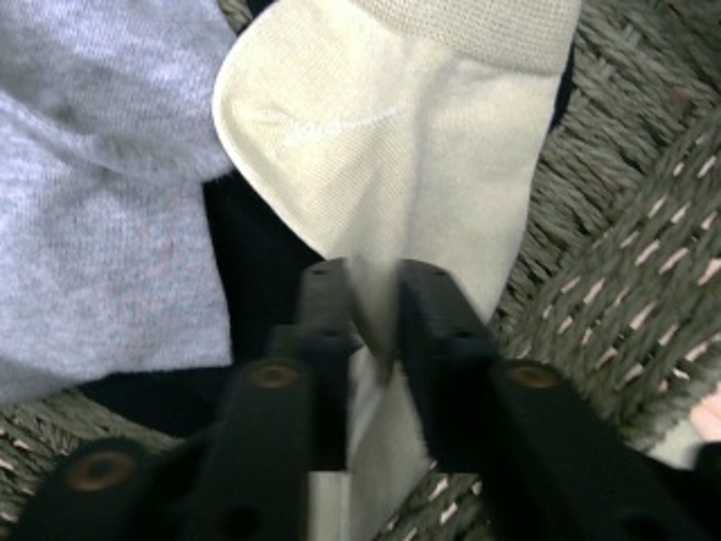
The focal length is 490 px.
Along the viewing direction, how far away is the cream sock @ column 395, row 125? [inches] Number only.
3.9

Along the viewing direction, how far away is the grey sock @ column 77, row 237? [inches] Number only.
4.8

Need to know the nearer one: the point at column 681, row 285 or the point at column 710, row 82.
point at column 681, row 285

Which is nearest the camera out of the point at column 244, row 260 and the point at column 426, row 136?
point at column 426, row 136

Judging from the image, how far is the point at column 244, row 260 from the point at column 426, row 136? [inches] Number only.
2.7

